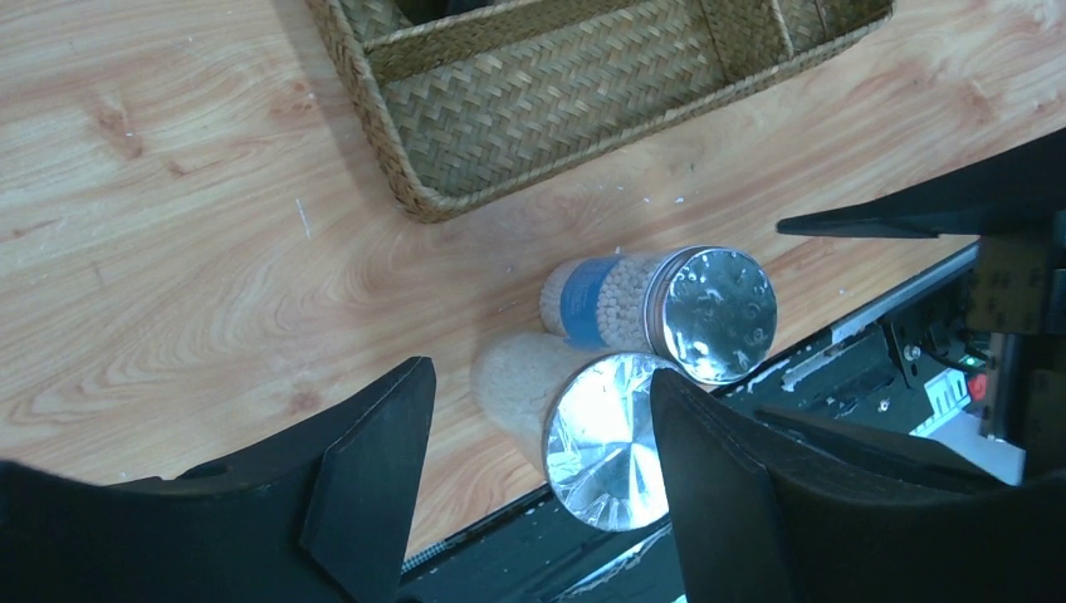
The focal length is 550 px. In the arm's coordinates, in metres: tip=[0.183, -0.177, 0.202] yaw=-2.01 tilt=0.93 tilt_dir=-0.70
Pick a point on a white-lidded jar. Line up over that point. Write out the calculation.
White-lidded jar: at (679, 304)
Where the gripper would land: (442, 339)
Offset right in the picture ≈ 0.071 m
Offset up in the picture ≈ 0.021 m
Picture right, in the arm's axes = (cos(yaw), sin(yaw)) = (cos(-2.01), sin(-2.01)) = (-0.425, -0.905)
Picture up, in the arm's axes = (-sin(yaw), cos(yaw)) = (0.905, -0.425)
Move = offset right × picture right + offset up × picture up = 0.071 × (-0.425, -0.905) + 0.021 × (0.905, -0.425) = (-0.011, -0.073) m
Target = tip + move = (0.183, -0.177) + (-0.011, -0.073) = (0.172, -0.250) m
Distance to move = √((-0.011)² + (-0.073)²) = 0.074 m
Lined up already (within 0.02 m)? 0.074 ≥ 0.02, so no
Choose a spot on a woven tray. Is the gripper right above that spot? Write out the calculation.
Woven tray: at (504, 91)
Where the gripper would land: (442, 339)
Offset right in the picture ≈ 0.033 m
Offset up in the picture ≈ 0.155 m
Picture right, in the arm's axes = (cos(yaw), sin(yaw)) = (cos(-2.01), sin(-2.01)) = (-0.425, -0.905)
Picture up, in the arm's axes = (-sin(yaw), cos(yaw)) = (0.905, -0.425)
Move = offset right × picture right + offset up × picture up = 0.033 × (-0.425, -0.905) + 0.155 × (0.905, -0.425) = (0.126, -0.096) m
Target = tip + move = (0.183, -0.177) + (0.126, -0.096) = (0.309, -0.273) m
Distance to move = √(0.126² + (-0.096)²) = 0.158 m
Lined up (within 0.02 m)? 0.158 ≥ 0.02, so no
